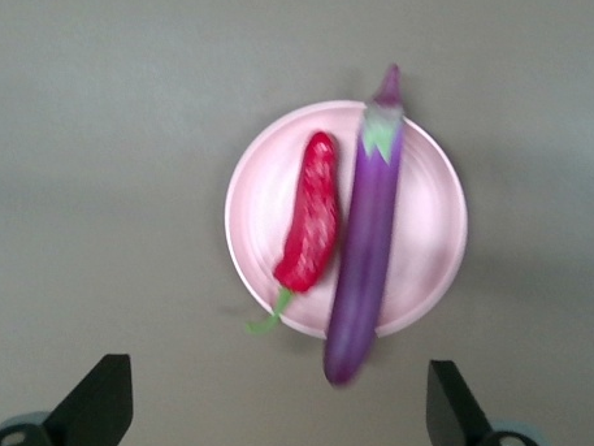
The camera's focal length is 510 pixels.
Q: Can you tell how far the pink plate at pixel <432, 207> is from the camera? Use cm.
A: 41.9
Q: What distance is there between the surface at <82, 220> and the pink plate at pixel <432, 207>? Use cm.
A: 31.3
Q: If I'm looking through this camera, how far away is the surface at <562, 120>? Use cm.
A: 40.4
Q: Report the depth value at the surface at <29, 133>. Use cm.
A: 45.6
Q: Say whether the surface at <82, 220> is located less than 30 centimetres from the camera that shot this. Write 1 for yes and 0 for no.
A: 0
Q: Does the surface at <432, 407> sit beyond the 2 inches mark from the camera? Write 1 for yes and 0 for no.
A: 1
